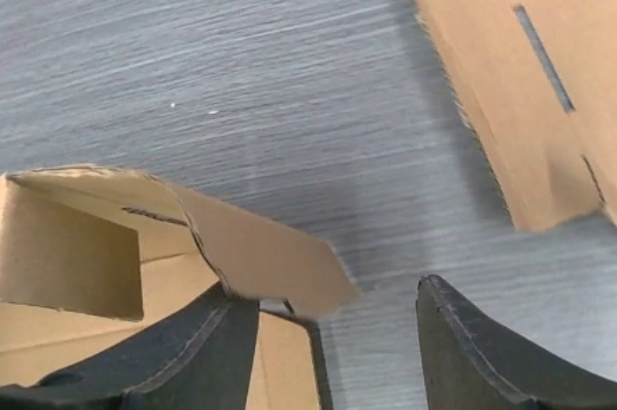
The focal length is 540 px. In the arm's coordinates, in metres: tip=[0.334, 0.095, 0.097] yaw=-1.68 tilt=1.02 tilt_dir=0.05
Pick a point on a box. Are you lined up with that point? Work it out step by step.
Box: at (607, 24)
Spot straight below the gripper: (386, 285)
Gap right in the picture ≈ 0.091 m
Gap up in the picture ≈ 0.106 m
Picture right, in the arm's axes = (cos(yaw), sin(yaw)) = (cos(-1.68), sin(-1.68)) = (-0.109, -0.994)
Picture up, in the arm's axes = (-sin(yaw), cos(yaw)) = (0.994, -0.109)
Move = gap right · picture right + gap up · picture up = 0.091 · (-0.109, -0.994) + 0.106 · (0.994, -0.109) = (0.095, -0.102) m
Target = tip + move = (0.334, 0.095) + (0.095, -0.102) = (0.429, -0.007) m
Distance to move = √(0.095² + (-0.102)²) = 0.139 m
Lined up (within 0.02 m)? 0.139 ≥ 0.02, so no
